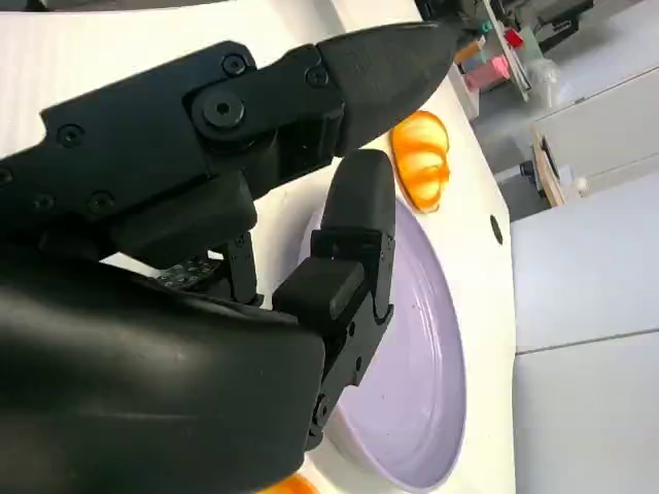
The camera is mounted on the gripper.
What's the distance from my viewpoint to pixel (426, 176) (cm)?

42.7 cm

Would you say pixel (425, 170) lies more than 100 cm from where the camera is? Return a boolean.

false

How far from the camera would you say pixel (421, 152) is (cm)?

42.2 cm

